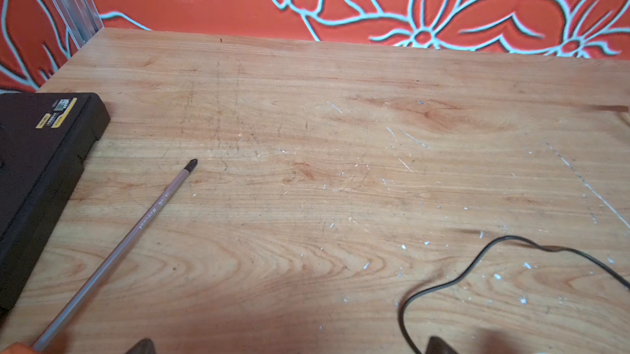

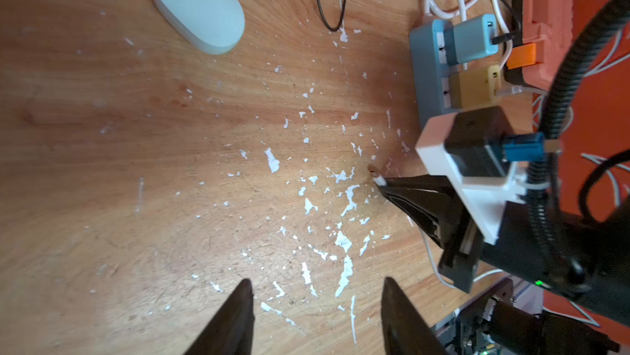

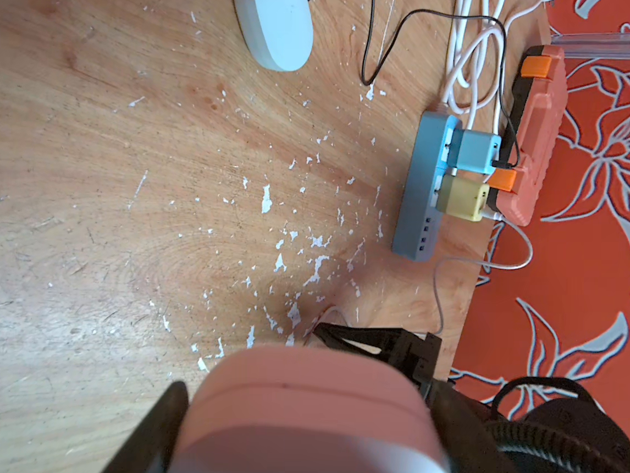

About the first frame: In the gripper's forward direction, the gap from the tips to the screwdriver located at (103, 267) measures 7.3 cm.
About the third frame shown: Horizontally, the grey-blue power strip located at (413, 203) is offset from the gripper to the right.
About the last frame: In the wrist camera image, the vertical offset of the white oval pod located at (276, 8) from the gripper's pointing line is 8.0 cm up.
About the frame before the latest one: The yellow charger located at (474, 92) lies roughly 28.0 cm from the fingertips.
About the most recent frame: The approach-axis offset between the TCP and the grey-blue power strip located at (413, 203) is 30.4 cm.
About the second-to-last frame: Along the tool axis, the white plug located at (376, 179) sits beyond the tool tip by 16.4 cm.
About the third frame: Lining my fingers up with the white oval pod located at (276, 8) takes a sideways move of 1.8 cm left.
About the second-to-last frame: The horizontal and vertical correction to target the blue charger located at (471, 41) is 17.1 cm right and 7.1 cm up.
